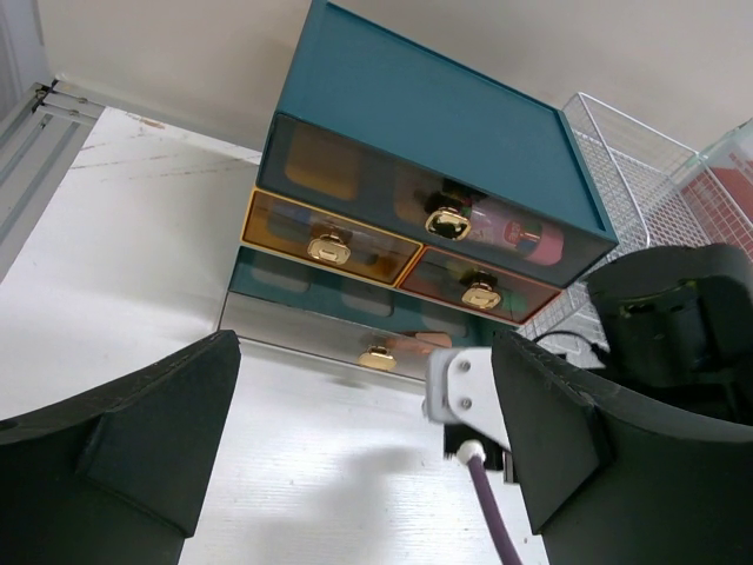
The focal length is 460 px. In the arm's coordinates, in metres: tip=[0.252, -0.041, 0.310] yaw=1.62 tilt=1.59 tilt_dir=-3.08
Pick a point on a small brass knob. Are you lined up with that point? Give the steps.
Small brass knob: at (327, 247)
Spot straight below the gripper: (225, 538)
Gap right in the picture ≈ 0.029 m
Gap up in the picture ≈ 0.220 m
Picture right, in the arm's axes = (cos(yaw), sin(yaw)) = (cos(1.62), sin(1.62)) = (-0.049, 0.999)
Picture up, in the arm's axes = (-sin(yaw), cos(yaw)) = (-0.999, -0.049)
Move = gap right * picture right + gap up * picture up = 0.029 * (-0.049, 0.999) + 0.220 * (-0.999, -0.049) = (-0.221, 0.018) m
New position = tip + move = (0.252, -0.041) + (-0.221, 0.018) = (0.031, -0.023) m
Length of the move = sqrt((-0.221)^2 + 0.018^2) = 0.222 m
Lined up (within 0.02 m)? 0.222 >= 0.02, so no
